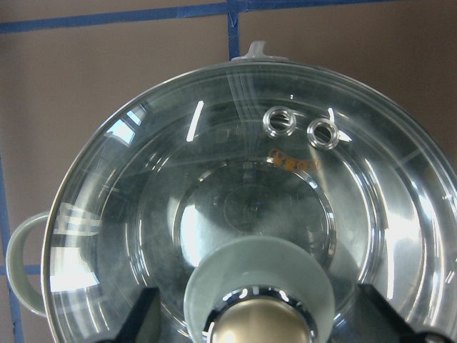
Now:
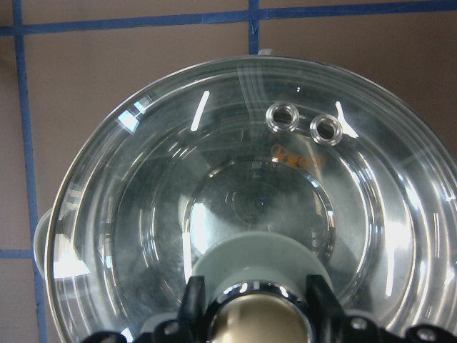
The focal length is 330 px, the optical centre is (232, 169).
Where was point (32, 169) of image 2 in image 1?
[1, 179]
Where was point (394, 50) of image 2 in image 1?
[380, 41]
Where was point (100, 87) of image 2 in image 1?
[71, 89]
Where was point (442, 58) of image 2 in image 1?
[429, 48]
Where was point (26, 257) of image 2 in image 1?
out of view
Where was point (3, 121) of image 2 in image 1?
out of view
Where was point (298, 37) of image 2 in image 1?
[280, 30]
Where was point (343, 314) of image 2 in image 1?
on the gripper
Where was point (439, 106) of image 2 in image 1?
[428, 98]
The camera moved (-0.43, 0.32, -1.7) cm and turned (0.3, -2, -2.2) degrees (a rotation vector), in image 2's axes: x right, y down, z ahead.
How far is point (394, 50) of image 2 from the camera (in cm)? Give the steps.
Same point in image 1: (380, 41)
Lens distortion: small
Corrected for the turn = (380, 41) rotated by (-0.3, 2, 2.2) degrees = (399, 47)
Disparity in x = 399 - 394 = 5 px, too small to triangulate
Depth by eye ≈ 31.1 cm
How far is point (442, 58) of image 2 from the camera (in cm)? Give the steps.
Same point in image 1: (429, 48)
Lens distortion: small
Corrected for the turn = (429, 48) rotated by (-0.3, 2, 2.2) degrees = (449, 55)
Disparity in x = 449 - 442 = 7 px, too small to triangulate
Depth by eye ≈ 30.9 cm
